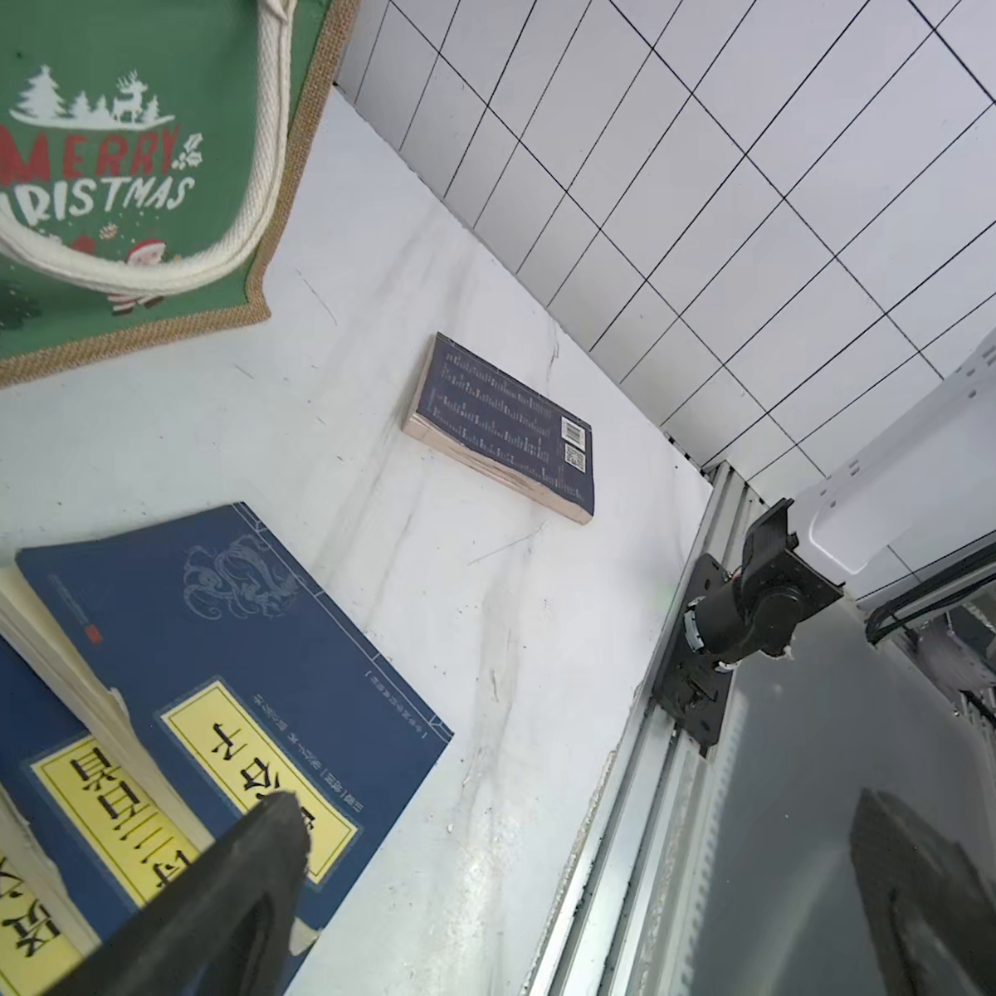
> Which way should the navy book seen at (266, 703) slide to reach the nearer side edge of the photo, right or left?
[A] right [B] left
[B]
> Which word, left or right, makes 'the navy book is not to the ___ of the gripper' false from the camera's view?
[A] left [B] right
[A]
